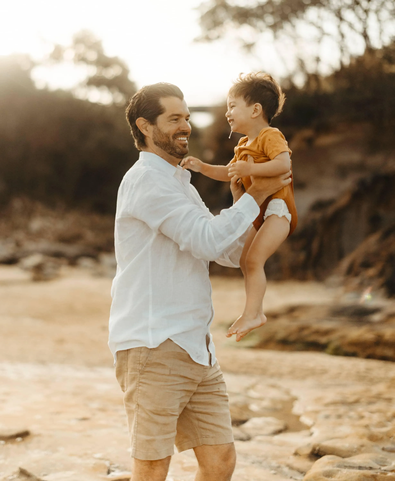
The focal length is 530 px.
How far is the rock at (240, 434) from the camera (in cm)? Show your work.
Opposite edges: (233, 436), (250, 436)
Real span ~ 12.3 cm
Apparent span = 250 - 233 = 17 px
Depth = focal length * real span / apparent span = 530 * 12.3 / 17 = 383.5 cm
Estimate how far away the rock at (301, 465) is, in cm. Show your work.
Opposite edges: (288, 458), (310, 468)
Real span ~ 14.8 cm
Apparent span = sqrt((310 - 288)**2 + (468 - 458)**2) = 24 px
Depth = focal length * real span / apparent span = 530 * 14.8 / 24 = 326.8 cm
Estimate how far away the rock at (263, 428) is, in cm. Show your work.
Opposite edges: (240, 429), (286, 423)
Real span ~ 34.1 cm
Apparent span = sqrt((286 - 240)**2 + (429 - 423)**2) = 46 px
Depth = focal length * real span / apparent span = 530 * 34.1 / 46 = 392.9 cm
